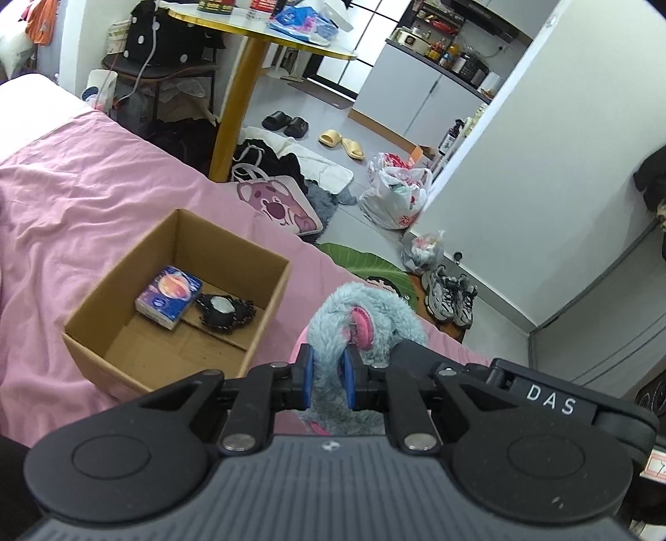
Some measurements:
1. the depth at pixel (97, 276)?
0.292 meters
2. what depth is the pink bedsheet at (83, 199) at
0.334 meters
3. What's the distance from my viewpoint to pixel (224, 72)?
1.108 meters
4. Estimate, in the real 3D scene, the distance from the pink bedsheet at (83, 199) to pixel (97, 276).
0.146 meters
5. From where the camera sits, does the blue plush toy at (366, 328) lie nearer than the cardboard box at (266, 316)? Reply YES or NO.
YES
6. Where along the depth axis is pixel (362, 113), counting from the camera?
2.115 meters
7. Please report the distance between the lens and pixel (370, 179).
1.575 meters
8. I'm wondering how far pixel (362, 113) is from the blue plush toy at (366, 328).
2.355 meters
